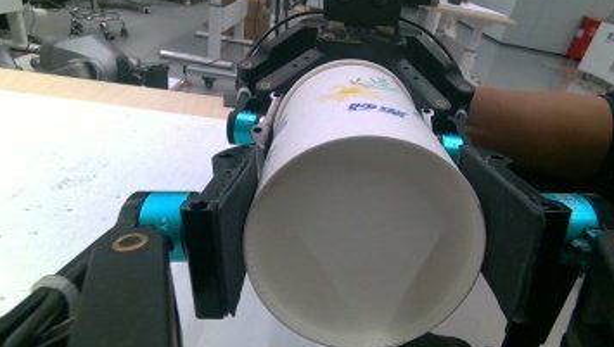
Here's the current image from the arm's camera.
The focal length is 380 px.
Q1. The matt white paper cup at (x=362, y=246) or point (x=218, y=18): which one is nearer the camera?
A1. the matt white paper cup at (x=362, y=246)

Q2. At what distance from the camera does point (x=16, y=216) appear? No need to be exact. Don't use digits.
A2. eleven inches

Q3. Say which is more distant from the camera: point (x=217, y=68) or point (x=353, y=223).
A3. point (x=217, y=68)

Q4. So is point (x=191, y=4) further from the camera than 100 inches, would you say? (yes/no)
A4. yes

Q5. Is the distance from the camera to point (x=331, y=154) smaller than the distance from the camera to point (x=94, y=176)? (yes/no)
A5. yes

